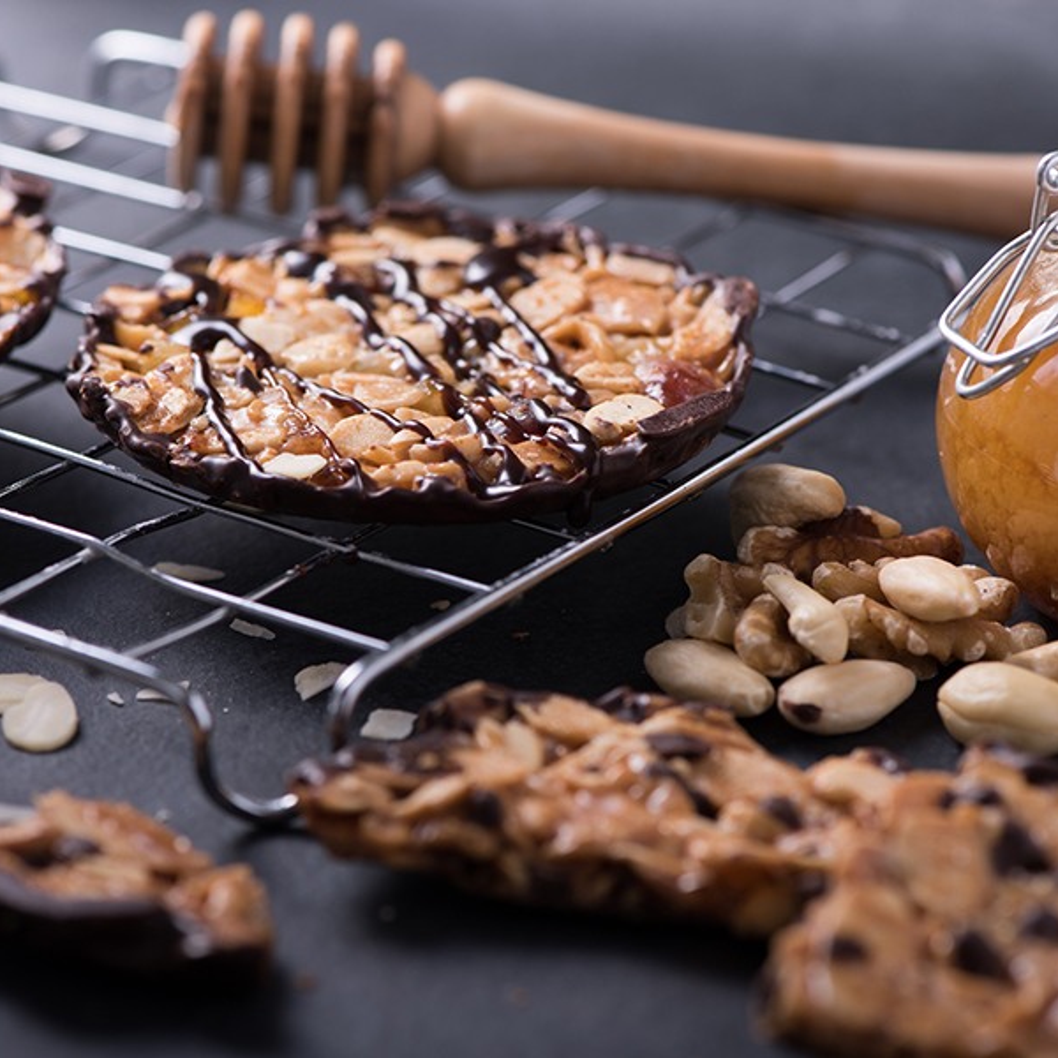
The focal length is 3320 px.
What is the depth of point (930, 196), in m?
0.524
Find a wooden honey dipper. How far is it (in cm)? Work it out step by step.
Pixel: (535, 138)
Endpoints: (175, 96), (1028, 201)
Span in pixels = sqrt((1028 - 175)^2 + (201 - 96)^2) = 859 px
Physical span ≈ 13.9 cm
Depth = focal length * physical span / span in pixels = 3320 * 13.9 / 859 = 53.7 cm
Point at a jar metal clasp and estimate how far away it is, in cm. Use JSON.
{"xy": [1025, 260], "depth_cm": 41.1}
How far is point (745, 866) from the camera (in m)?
0.356
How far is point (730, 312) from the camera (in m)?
0.456
